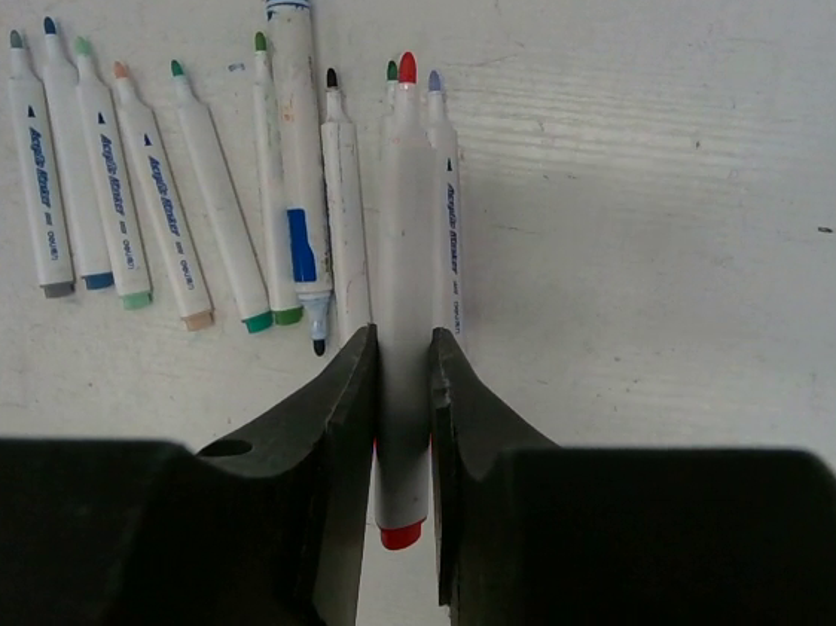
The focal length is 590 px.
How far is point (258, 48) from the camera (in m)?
0.218
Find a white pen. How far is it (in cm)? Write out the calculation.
Position in the image: (24, 89)
Edge pixels: (16, 29), (58, 297)
Apparent size = sqrt((58 - 16)^2 + (297 - 29)^2) = 271 px
True size ≈ 11.2 cm
Distance = focal length * true size / apparent size = 590 * 11.2 / 271 = 24.4 cm
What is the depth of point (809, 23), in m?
0.187
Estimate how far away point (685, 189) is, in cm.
20.3
